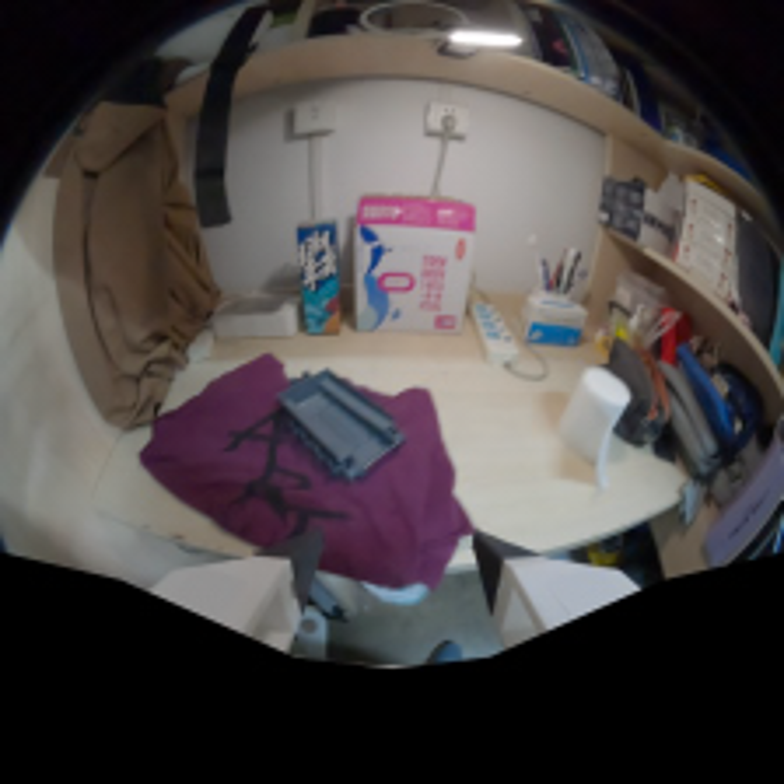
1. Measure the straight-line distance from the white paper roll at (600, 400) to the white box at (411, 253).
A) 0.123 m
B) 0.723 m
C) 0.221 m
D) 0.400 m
D)
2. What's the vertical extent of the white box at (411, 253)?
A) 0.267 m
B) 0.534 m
A)
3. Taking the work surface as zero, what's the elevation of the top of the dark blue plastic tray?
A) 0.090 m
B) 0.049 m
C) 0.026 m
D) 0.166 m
B)
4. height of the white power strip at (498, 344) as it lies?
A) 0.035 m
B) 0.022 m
A)
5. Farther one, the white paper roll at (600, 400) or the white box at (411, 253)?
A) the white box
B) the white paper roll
A)
